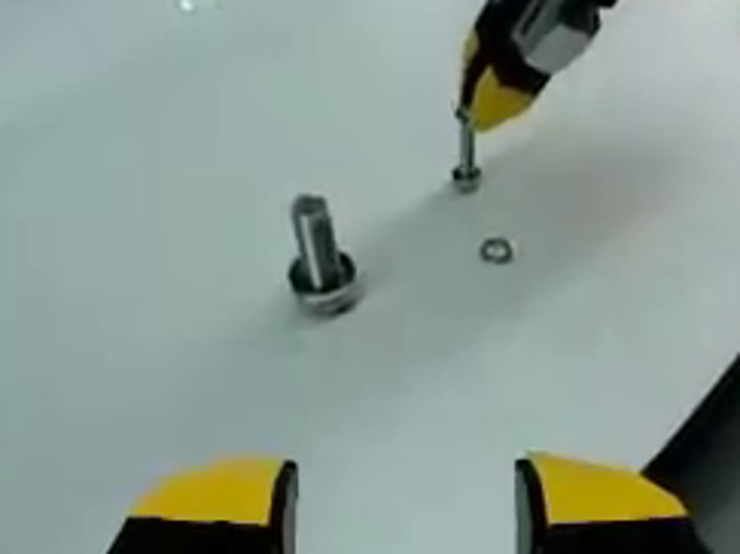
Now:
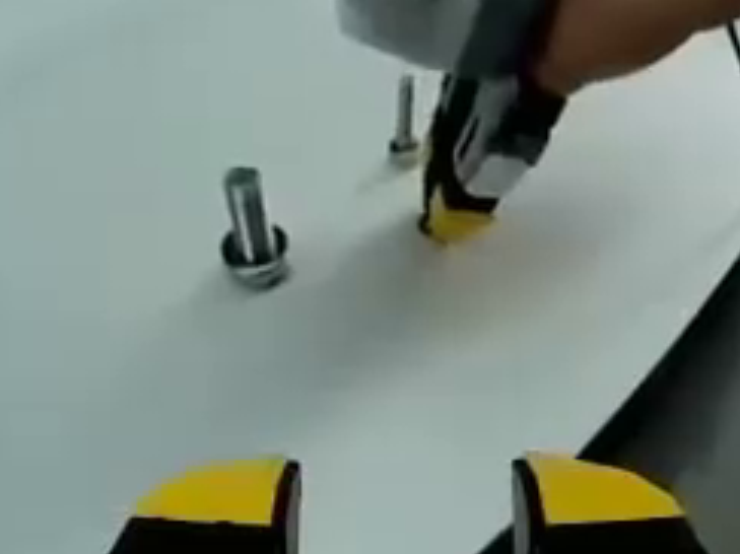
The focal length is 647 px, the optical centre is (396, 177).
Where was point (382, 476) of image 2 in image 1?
[447, 496]
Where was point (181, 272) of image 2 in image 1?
[246, 298]
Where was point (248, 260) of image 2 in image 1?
[316, 287]
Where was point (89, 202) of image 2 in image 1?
[154, 230]
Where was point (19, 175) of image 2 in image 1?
[82, 203]
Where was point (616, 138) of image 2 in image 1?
[674, 156]
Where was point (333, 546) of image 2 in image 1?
out of view
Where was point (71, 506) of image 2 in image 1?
hidden
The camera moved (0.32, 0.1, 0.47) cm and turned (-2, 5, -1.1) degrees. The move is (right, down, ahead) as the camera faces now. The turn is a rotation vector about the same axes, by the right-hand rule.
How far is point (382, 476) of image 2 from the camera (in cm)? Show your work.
Match in image 1: (447, 496)
Lens distortion: too large to triangulate
Depth ≈ 26.3 cm
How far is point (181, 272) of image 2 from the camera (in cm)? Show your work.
Match in image 1: (246, 298)
Lens distortion: too large to triangulate
Depth ≈ 34.2 cm
